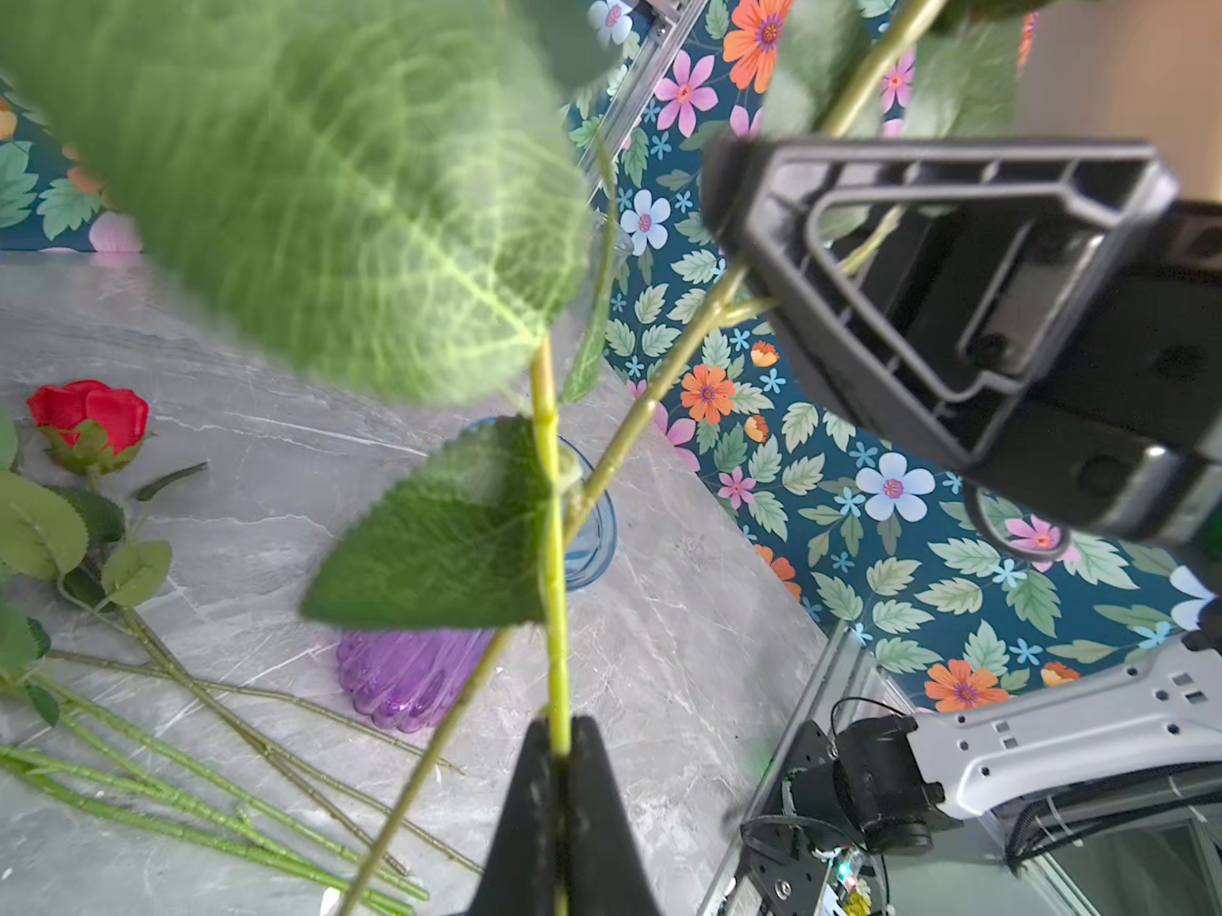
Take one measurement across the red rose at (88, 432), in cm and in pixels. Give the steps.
Real size ≈ 5.5 cm
Edges: (87, 380), (90, 466)
Size in pixels = √((90 − 87)² + (466 − 380)²) = 86 px
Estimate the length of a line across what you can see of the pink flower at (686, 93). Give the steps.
Real size ≈ 8.4 cm
Edges: (657, 95), (714, 92)
Size in pixels = √((714 − 657)² + (95 − 92)²) = 57 px
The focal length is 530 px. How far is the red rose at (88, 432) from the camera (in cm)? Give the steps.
Distance = focal length × real size / size in pixels = 530 × 5.5 / 86 = 33.9 cm
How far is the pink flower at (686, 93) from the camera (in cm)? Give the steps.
Distance = focal length × real size / size in pixels = 530 × 8.4 / 57 = 78.1 cm
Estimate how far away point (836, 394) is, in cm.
12.8
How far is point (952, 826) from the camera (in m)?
0.414
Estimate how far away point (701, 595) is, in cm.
64.6
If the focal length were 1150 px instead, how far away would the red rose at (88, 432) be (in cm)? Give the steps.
Distance = focal length × real size / size in pixels = 1150 × 5.5 / 86 = 73.5 cm
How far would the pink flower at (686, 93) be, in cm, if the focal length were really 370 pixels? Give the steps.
Distance = focal length × real size / size in pixels = 370 × 8.4 / 57 = 54.5 cm
